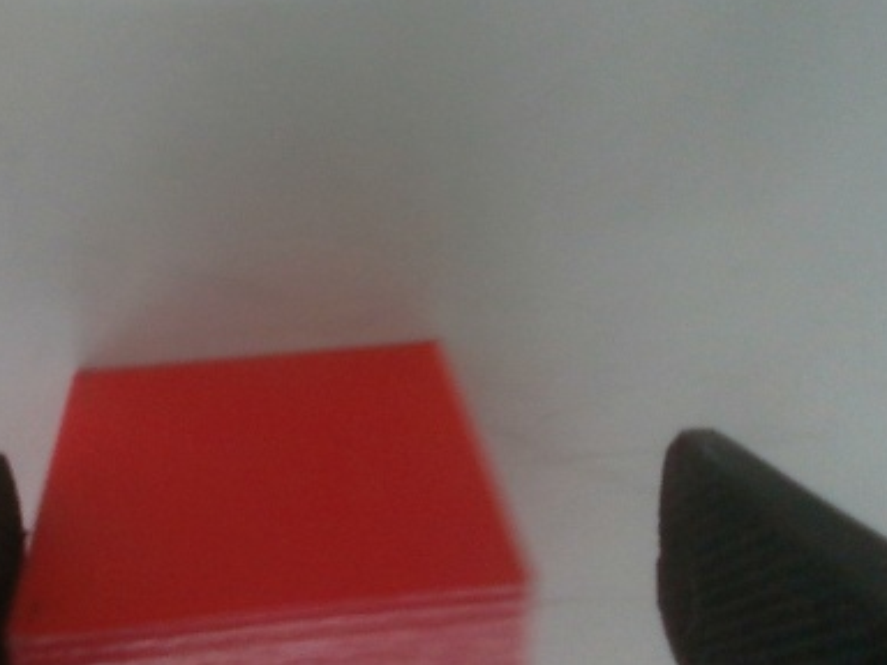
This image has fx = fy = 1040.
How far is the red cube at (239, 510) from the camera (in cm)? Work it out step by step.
True size ≈ 5.0 cm
Opposite edges: (40, 514), (500, 507)
Size in the image = √((500 - 40)² + (514 - 507)²) = 460 px
Depth = focal length · true size / size in the image = 1040 · 5.0 / 460 = 11.3 cm
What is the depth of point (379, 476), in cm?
12.0
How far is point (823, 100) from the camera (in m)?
0.14
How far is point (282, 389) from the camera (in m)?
0.14
